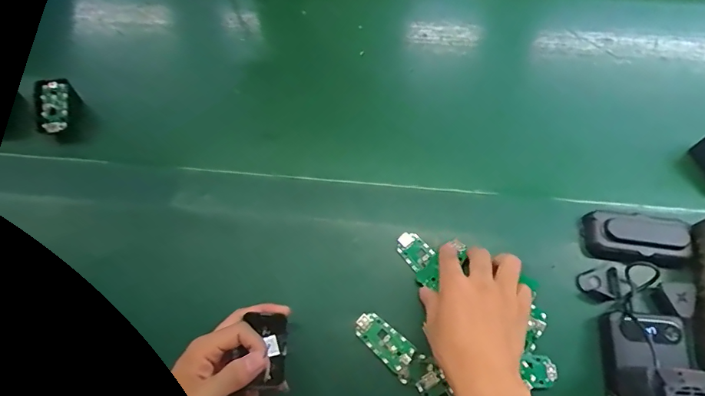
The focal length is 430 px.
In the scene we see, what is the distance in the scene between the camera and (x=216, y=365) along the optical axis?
14.59 inches

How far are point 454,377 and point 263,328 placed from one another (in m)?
0.180

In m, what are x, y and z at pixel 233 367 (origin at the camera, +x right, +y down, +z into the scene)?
(-0.101, 0.144, 0.365)

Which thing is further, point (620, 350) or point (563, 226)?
point (563, 226)

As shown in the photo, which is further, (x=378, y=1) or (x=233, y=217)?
(x=378, y=1)

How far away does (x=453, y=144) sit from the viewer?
1.123 meters

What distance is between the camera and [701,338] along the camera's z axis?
425mm

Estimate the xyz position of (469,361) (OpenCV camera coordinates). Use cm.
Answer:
(9.4, 13.0, 34.5)

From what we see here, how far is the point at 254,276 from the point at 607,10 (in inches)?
29.01

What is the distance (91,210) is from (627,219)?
2.046ft

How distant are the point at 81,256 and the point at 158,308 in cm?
11.3

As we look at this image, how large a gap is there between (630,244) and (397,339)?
10.50 inches

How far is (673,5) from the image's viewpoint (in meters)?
0.717

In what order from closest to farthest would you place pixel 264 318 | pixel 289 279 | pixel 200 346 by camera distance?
1. pixel 200 346
2. pixel 264 318
3. pixel 289 279

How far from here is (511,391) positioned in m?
0.327

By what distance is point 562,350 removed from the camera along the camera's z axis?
437 millimetres

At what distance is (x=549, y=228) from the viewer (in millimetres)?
509

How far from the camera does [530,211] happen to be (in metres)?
0.516

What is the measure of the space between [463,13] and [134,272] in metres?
0.687

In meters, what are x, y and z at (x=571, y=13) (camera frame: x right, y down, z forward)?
(0.389, -0.328, 0.766)

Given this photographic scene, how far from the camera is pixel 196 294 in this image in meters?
0.526

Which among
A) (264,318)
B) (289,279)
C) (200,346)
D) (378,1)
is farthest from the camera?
(378,1)
